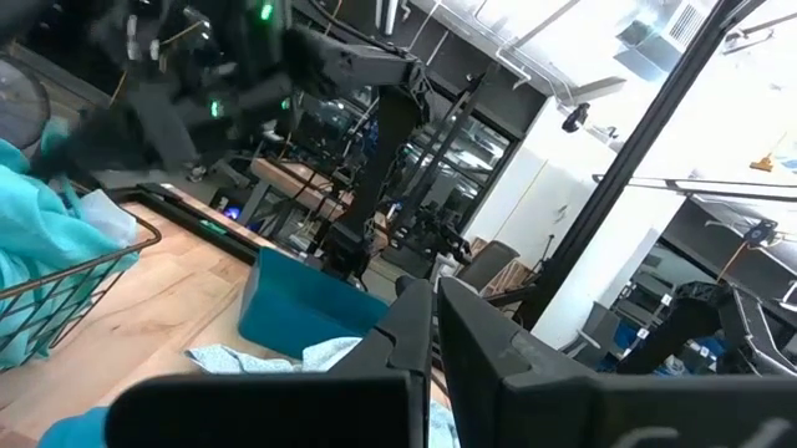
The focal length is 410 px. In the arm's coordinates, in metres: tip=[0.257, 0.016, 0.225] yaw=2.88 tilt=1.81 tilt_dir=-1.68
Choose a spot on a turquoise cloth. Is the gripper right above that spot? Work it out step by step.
Turquoise cloth: pixel (51, 242)
Going straight down, the gripper lands: below the picture
Gap right in the picture ≈ -0.202 m
Gap up in the picture ≈ 0.146 m
Picture right, in the arm's axes = (cos(yaw), sin(yaw)) = (cos(2.88), sin(2.88)) = (-0.966, 0.259)
Picture up, in the arm's axes = (-sin(yaw), cos(yaw)) = (-0.259, -0.966)
Move = gap right × picture right + gap up × picture up = -0.202 × (-0.966, 0.259) + 0.146 × (-0.259, -0.966) = (0.157, -0.193) m
Goal = tip + move = (0.257, 0.016) + (0.157, -0.193) = (0.414, -0.177) m
Length of the move = √(0.157² + (-0.193)²) = 0.249 m
Lined up (within 0.02 m)? 0.249 ≥ 0.02, so no
